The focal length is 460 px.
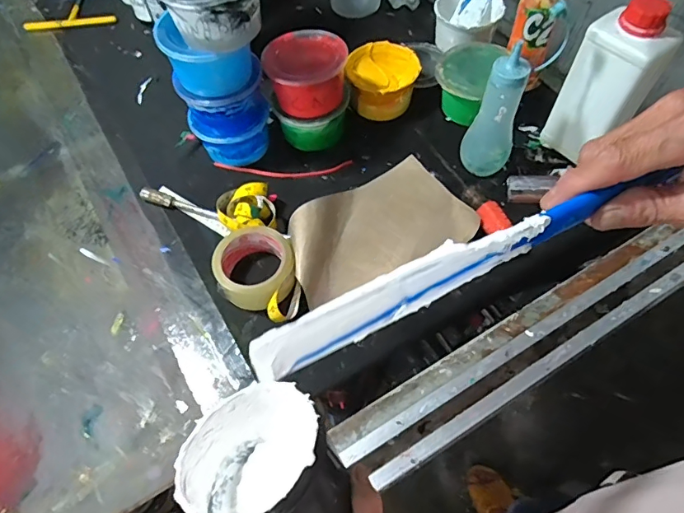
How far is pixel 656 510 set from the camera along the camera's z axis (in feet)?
0.97

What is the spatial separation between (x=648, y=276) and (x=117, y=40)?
97.1 cm

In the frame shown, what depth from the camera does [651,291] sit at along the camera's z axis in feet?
1.81

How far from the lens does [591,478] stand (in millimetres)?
1215

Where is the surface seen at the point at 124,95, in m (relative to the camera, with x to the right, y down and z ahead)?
(-0.376, -0.280, 0.800)

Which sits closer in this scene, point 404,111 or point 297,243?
point 297,243

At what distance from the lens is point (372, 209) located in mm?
651

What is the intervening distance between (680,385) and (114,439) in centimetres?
144.3

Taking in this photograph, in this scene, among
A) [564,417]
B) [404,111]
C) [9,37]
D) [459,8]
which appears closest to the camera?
[404,111]

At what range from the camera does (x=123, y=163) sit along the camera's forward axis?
0.71 meters

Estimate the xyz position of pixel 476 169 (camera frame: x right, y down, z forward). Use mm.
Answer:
(192, -124, 663)

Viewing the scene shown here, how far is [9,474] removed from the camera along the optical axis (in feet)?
1.62

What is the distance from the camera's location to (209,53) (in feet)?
1.75

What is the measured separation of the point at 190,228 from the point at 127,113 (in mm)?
282

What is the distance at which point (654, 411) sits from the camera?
4.225ft

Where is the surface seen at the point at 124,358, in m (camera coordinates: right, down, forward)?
(-0.263, 0.123, 0.555)

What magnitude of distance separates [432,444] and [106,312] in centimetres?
42.6

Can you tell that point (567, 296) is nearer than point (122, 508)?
No

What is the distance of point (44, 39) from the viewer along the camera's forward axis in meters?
0.90

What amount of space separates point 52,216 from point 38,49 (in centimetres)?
43.5

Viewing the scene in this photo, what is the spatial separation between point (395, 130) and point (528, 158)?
0.20 meters

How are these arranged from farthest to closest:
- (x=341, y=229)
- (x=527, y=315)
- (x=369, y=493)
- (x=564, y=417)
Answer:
1. (x=564, y=417)
2. (x=341, y=229)
3. (x=527, y=315)
4. (x=369, y=493)

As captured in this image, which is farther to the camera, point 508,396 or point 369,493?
point 508,396
